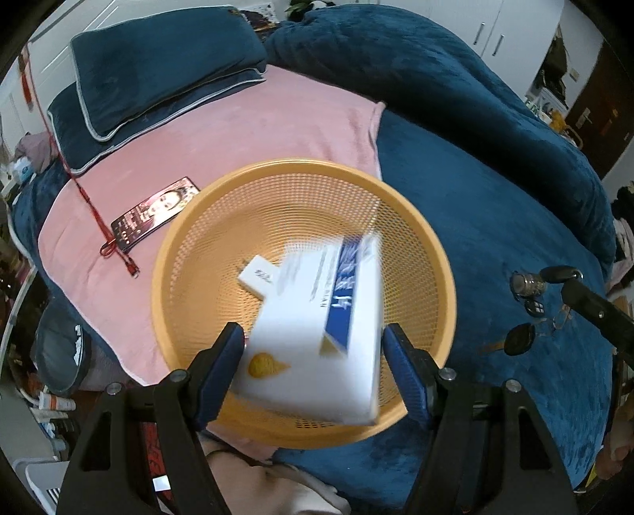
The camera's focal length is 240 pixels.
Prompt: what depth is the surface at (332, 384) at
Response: Around 0.092 m.

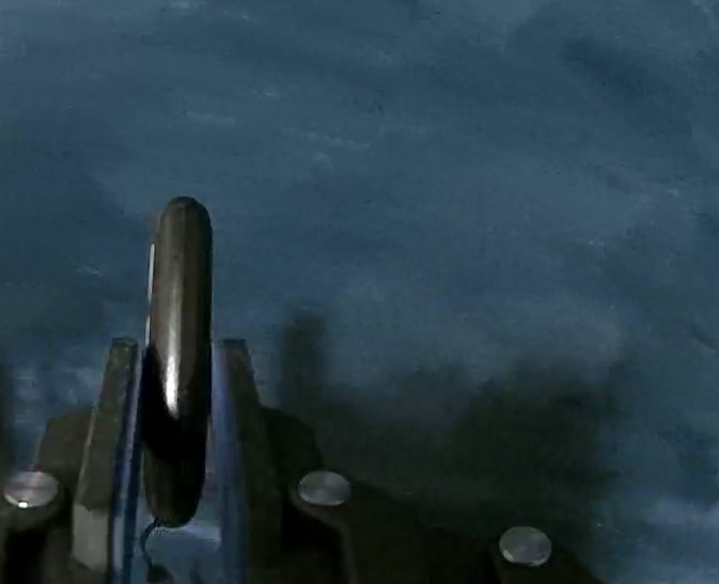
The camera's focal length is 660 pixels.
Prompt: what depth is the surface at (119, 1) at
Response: Around 0.319 m.

